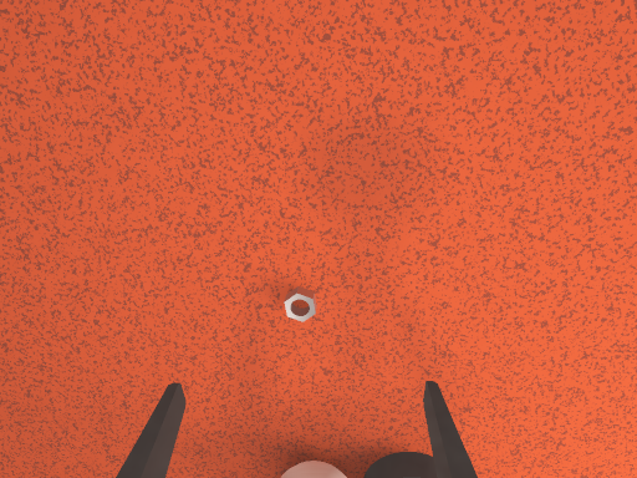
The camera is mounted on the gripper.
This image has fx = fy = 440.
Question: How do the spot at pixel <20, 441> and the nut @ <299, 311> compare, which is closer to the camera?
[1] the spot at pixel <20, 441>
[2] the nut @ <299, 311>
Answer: [2]

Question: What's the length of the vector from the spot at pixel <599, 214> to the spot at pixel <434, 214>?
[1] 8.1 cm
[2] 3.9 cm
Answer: [1]

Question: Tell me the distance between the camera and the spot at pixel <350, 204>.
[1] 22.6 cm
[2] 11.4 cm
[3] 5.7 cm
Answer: [1]

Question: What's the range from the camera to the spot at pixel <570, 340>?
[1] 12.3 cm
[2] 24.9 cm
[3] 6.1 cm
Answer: [2]

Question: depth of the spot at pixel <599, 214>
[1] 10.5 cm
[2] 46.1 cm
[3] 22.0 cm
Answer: [3]

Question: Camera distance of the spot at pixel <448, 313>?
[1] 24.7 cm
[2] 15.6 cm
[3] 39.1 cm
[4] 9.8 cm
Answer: [1]

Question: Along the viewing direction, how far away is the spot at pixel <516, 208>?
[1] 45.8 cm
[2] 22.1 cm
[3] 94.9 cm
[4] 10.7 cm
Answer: [2]

